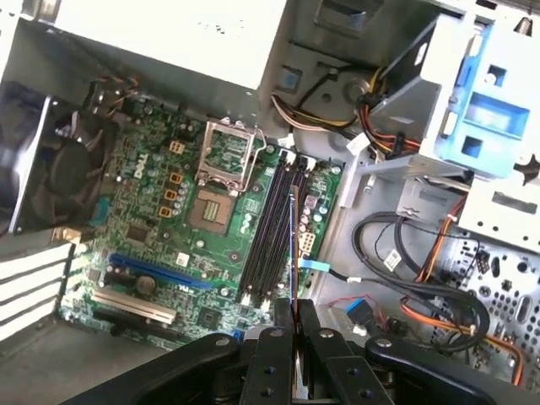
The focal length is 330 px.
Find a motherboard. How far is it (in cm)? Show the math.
Pixel: (182, 263)
Edge pixels: (162, 347), (242, 127)
Size in pixels = √((242 - 162)² + (347 - 127)²) = 234 px
Physical size ≈ 24.7 cm
Distance = focal length · physical size / size in pixels = 330 · 24.7 / 234 = 34.8 cm
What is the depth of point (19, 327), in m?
0.30
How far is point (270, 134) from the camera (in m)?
0.35
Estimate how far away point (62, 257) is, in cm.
33.7
